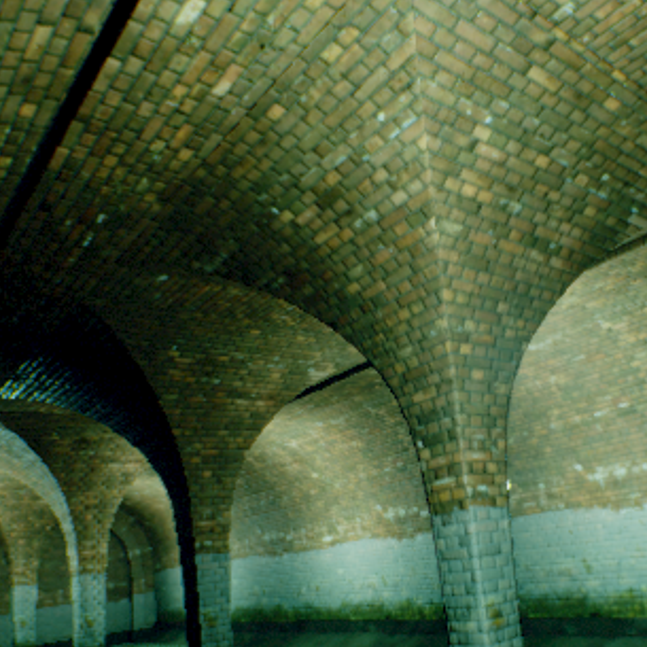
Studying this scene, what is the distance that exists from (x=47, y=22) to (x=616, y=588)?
360 inches

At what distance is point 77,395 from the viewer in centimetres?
968

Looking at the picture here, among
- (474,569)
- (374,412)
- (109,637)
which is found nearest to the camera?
(474,569)

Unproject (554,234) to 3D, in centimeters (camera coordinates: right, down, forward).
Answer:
(186, -68, 532)

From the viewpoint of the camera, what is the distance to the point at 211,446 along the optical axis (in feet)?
30.1

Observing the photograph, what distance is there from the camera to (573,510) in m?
9.68

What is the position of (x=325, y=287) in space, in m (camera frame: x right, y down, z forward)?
(0.06, -0.25, 5.77)

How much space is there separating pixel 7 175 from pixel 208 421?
4519mm

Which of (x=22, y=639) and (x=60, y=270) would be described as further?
(x=22, y=639)

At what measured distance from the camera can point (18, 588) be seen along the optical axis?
1657 cm

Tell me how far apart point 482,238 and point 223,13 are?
7.34 feet

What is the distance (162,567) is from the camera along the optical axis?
22.4 metres

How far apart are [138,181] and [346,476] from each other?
398 inches

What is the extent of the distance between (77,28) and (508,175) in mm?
2671

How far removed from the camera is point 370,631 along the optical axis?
13215mm

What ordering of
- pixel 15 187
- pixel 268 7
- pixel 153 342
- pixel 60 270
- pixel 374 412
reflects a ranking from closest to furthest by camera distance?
pixel 268 7 → pixel 15 187 → pixel 60 270 → pixel 153 342 → pixel 374 412

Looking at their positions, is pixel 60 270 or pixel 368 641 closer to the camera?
pixel 60 270

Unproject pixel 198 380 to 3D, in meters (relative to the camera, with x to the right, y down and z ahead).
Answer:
(-1.47, 0.78, 8.75)

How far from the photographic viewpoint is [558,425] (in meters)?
9.87

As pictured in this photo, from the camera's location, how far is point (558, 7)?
3.88m

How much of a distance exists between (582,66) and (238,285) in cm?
397

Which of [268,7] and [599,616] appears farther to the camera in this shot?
[599,616]

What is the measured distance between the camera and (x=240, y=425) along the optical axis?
9.32 metres
